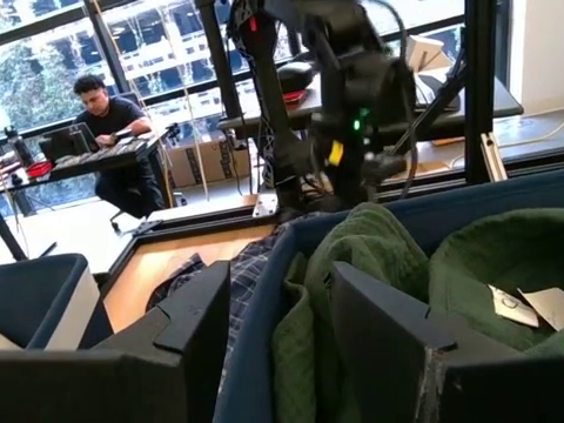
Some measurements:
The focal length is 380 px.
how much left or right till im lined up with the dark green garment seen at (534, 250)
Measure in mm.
160 millimetres right

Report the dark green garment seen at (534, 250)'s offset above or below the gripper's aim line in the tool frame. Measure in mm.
40 millimetres down

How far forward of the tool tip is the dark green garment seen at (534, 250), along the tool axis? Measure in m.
about 0.104 metres

